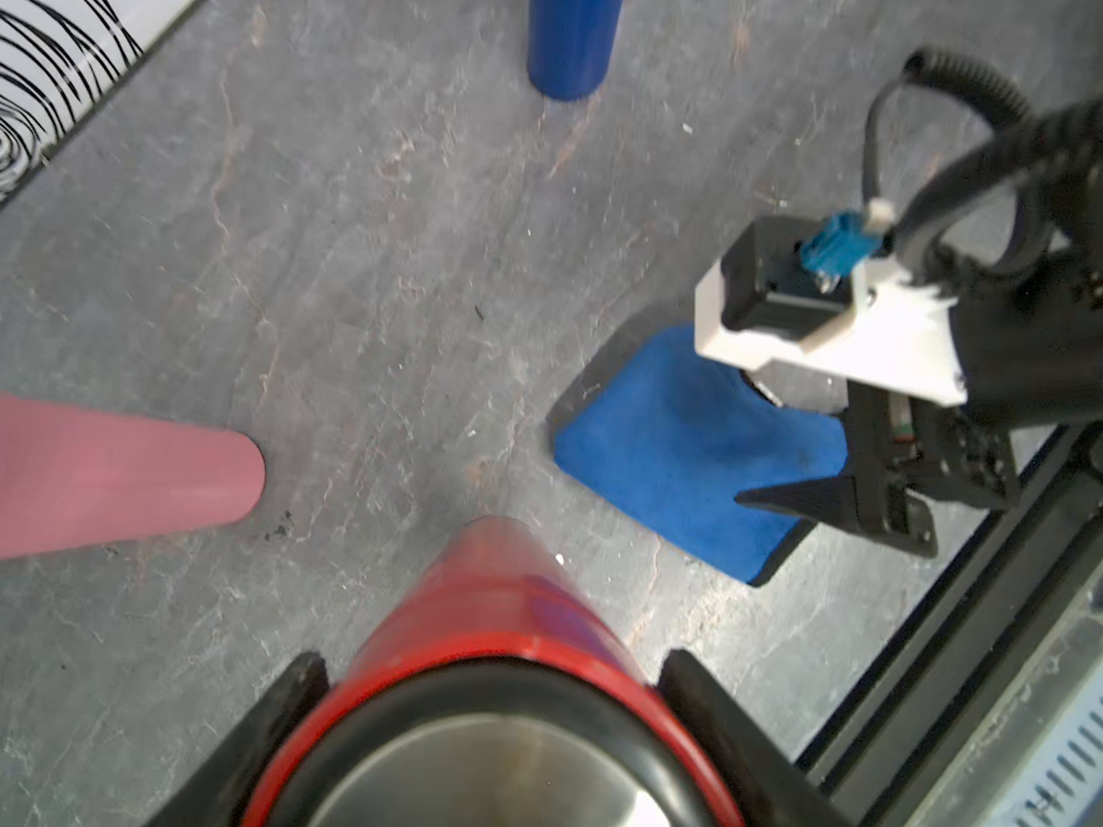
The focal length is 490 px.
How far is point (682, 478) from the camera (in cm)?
31.5
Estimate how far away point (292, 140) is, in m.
0.398
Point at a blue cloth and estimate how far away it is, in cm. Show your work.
Location: (680, 438)
Endpoints: (649, 529), (743, 380)
Size in pixels = √((743 - 649)² + (529 - 380)²) = 176 px
Actual size ≈ 11.0 cm
Distance from the camera = focal length · actual size / size in pixels = 490 · 11.0 / 176 = 30.6 cm
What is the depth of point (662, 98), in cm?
38.2
